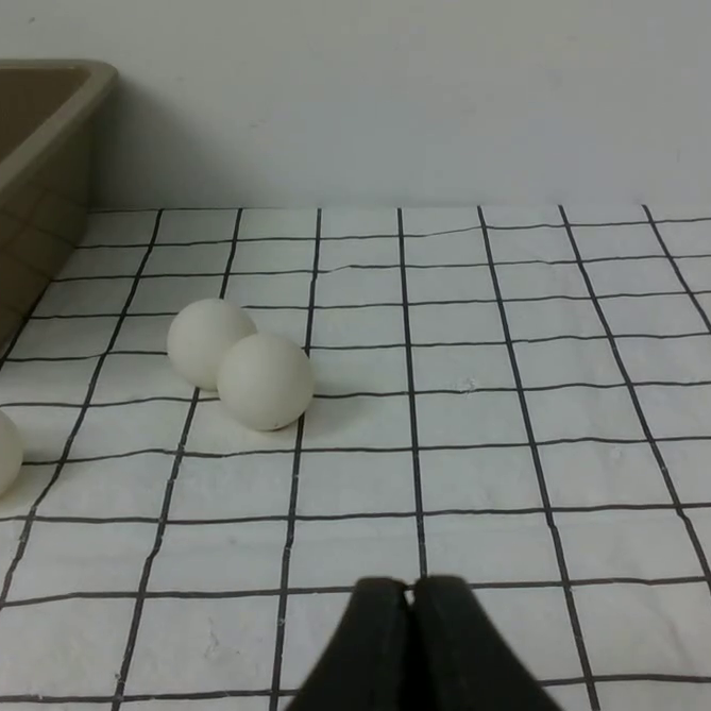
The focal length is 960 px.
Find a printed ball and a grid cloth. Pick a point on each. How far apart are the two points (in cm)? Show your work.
Printed ball: at (209, 325), depth ≈ 42.2 cm
Grid cloth: at (672, 418), depth ≈ 40.5 cm
Gap in the image plane ≈ 20.1 cm
Depth gap = 42.2 - 40.5 = 1.7 cm
Distance = √(gap in the image plane² + depth gap²) = √(20.1² + 1.7²) = 20.2 cm
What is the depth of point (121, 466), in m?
0.395
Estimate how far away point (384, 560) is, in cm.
34.2
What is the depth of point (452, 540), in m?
0.349
